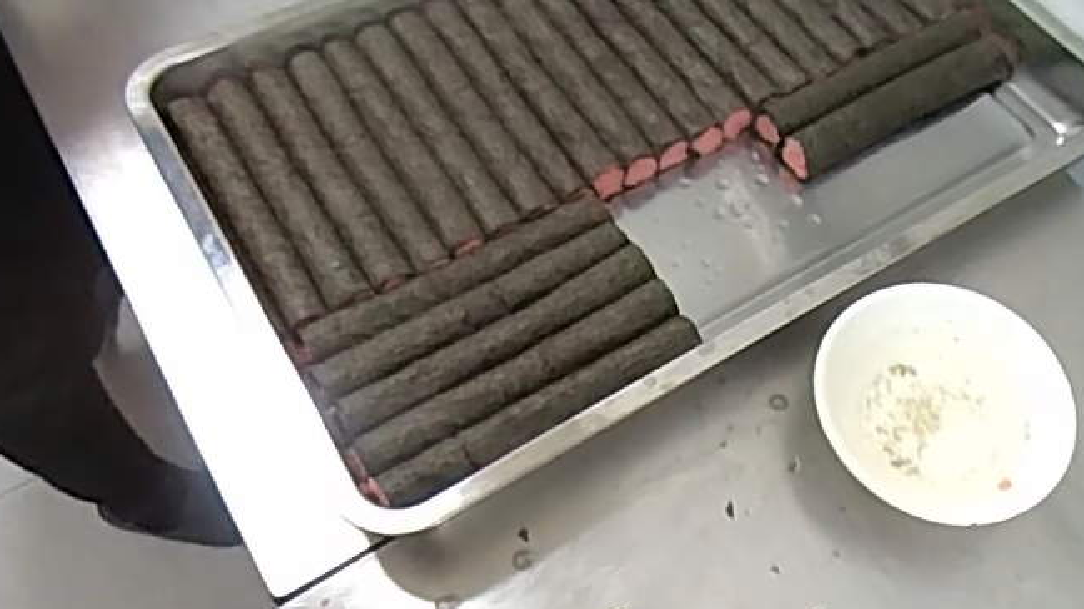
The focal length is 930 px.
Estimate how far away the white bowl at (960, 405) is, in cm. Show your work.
Edge pixels: (815, 405), (1076, 405)
Real span ≈ 15.5 cm
Apparent span = 1076 - 815 = 261 px
Depth = focal length * real span / apparent span = 930 * 15.5 / 261 = 55.2 cm
